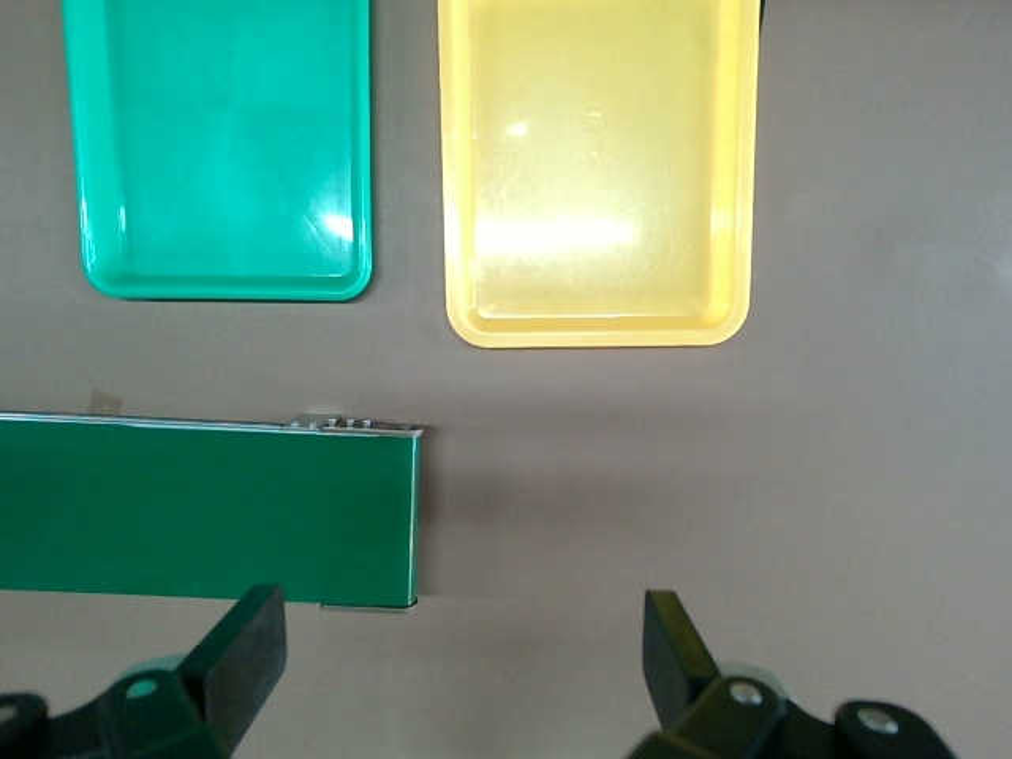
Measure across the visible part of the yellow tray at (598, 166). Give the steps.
True size ≈ 26.6 cm
Opposite edges: (443, 174), (753, 174)
Apparent size = 753 − 443 = 310 px
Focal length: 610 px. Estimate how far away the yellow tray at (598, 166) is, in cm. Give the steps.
Distance from the camera = focal length × true size ÷ apparent size = 610 × 26.6 ÷ 310 = 52.3 cm
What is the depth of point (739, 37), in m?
0.514
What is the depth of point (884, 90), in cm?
53.3
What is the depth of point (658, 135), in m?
0.537
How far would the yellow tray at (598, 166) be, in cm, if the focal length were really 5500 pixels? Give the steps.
Distance from the camera = focal length × true size ÷ apparent size = 5500 × 26.6 ÷ 310 = 471.9 cm
